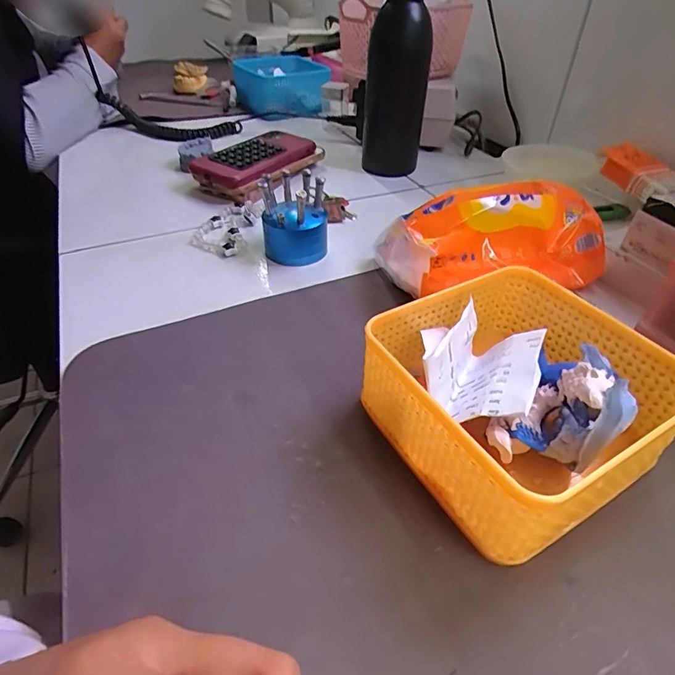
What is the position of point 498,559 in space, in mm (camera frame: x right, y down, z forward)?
(75, 103, 213)

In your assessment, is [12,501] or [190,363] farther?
[12,501]

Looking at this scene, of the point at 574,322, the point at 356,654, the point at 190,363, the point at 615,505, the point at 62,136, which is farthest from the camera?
the point at 62,136

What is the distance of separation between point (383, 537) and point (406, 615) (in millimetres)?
35

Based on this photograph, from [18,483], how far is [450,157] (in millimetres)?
1198

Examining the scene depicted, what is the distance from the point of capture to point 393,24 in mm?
487

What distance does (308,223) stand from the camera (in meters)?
0.401

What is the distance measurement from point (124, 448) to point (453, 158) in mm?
558

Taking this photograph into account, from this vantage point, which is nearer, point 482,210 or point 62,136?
point 482,210

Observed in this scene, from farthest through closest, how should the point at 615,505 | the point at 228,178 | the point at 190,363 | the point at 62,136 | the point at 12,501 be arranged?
the point at 12,501, the point at 62,136, the point at 228,178, the point at 190,363, the point at 615,505

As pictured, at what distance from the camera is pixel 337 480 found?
25.0 cm

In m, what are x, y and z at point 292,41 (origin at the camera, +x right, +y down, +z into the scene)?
(-0.077, -0.513, 0.794)

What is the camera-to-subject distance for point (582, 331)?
10.96 inches

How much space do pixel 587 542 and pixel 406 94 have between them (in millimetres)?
475

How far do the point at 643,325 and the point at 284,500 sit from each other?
0.966ft

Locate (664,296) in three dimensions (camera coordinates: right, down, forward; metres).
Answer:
(0.233, -0.029, 0.326)

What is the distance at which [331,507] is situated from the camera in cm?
23.8

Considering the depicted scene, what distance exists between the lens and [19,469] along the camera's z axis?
1104mm

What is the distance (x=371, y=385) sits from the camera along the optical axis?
26.2 cm

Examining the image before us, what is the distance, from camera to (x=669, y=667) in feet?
0.615

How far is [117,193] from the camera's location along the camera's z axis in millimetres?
689

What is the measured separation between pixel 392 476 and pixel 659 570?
0.430 feet

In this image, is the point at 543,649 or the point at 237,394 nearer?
the point at 543,649
